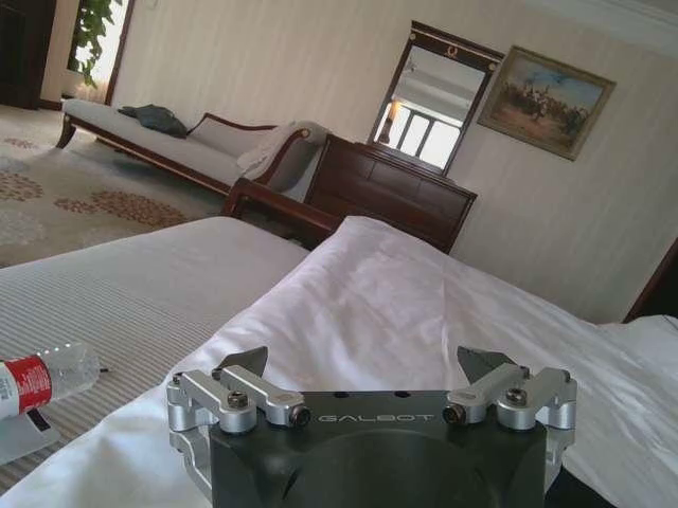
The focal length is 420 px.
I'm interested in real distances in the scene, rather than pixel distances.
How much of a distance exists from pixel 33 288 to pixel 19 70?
163.16 inches

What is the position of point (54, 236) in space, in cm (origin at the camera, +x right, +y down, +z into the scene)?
(-127.6, -10.6, 184.5)

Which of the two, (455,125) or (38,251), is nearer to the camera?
(38,251)

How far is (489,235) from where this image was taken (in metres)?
3.418

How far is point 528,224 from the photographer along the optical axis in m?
3.352

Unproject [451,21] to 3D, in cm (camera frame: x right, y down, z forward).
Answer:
(84.3, -182.0, 315.8)

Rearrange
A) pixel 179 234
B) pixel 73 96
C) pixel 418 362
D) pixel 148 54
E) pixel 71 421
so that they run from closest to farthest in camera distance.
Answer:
pixel 71 421 < pixel 418 362 < pixel 179 234 < pixel 148 54 < pixel 73 96

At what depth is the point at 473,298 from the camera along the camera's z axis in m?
1.093

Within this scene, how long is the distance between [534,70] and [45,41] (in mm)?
4201

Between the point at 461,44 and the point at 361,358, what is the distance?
10.525 ft

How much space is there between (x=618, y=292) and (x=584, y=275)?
0.969 feet

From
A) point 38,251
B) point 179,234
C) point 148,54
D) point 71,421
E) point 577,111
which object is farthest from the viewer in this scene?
point 148,54

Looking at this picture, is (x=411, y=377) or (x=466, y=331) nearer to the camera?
(x=411, y=377)

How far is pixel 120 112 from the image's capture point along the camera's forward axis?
3.311 m

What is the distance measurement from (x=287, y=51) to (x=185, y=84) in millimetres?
947

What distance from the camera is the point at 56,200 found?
2.220m

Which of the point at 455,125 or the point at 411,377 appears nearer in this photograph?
the point at 411,377

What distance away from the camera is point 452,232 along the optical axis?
3.028 metres

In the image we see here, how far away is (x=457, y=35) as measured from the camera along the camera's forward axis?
316.4 cm

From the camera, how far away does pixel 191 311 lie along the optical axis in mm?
848

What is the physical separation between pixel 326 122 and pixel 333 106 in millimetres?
136

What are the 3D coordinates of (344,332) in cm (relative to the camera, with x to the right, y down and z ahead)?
(0.6, 10.7, 61.6)

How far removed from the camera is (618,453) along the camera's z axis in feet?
1.981
